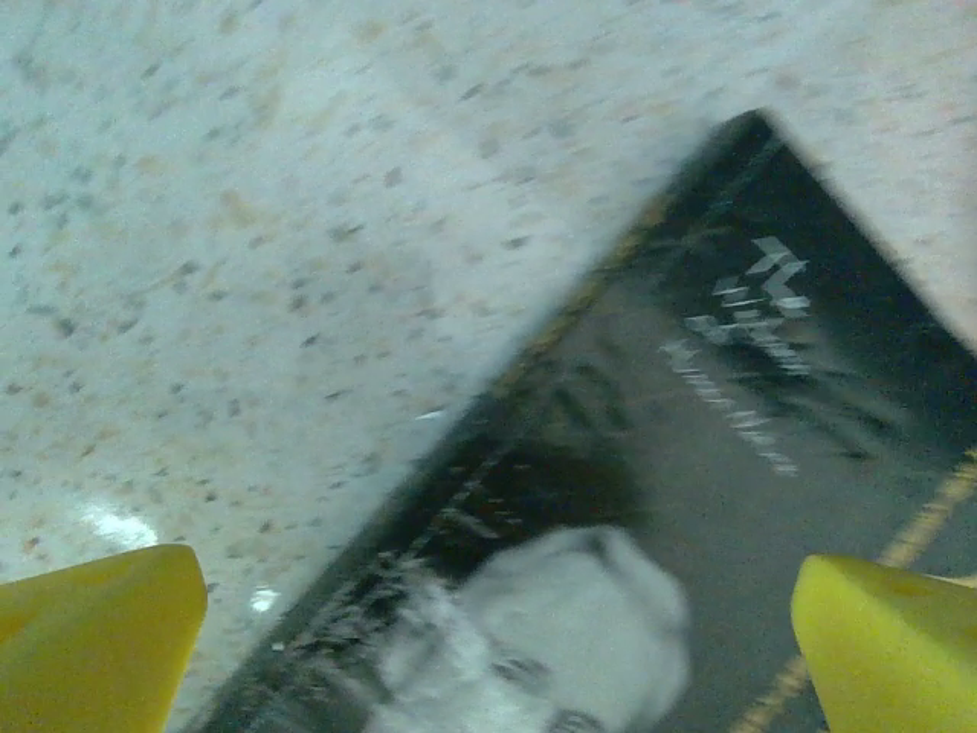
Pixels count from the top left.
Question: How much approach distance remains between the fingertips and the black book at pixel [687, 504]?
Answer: 0.031 m

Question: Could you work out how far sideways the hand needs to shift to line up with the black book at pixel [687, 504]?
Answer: Right by 0.040 m

